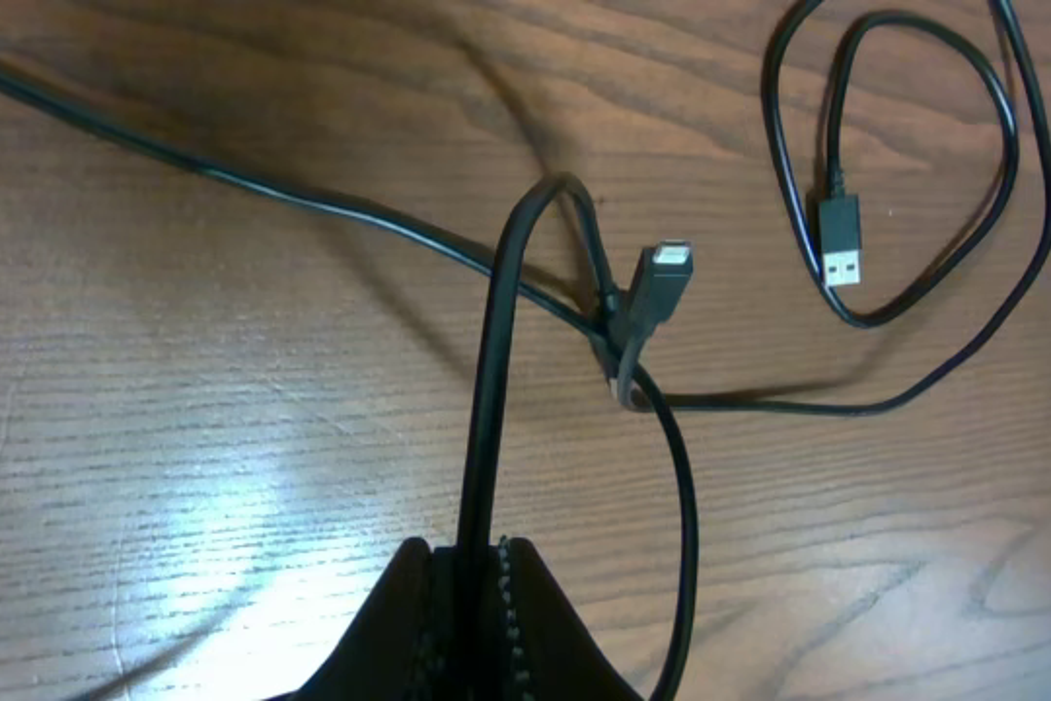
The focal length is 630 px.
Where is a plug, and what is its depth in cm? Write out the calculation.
Location: (837, 207)
Edge pixels: (838, 195), (838, 285)
Size in the image = 285 − 195 = 90 px
Physical size ≈ 3.4 cm
Depth = focal length × physical size ÷ size in the image = 630 × 3.4 ÷ 90 = 23.8 cm
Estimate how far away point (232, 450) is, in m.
0.177
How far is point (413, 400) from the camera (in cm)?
19.5
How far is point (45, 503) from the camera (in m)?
0.162
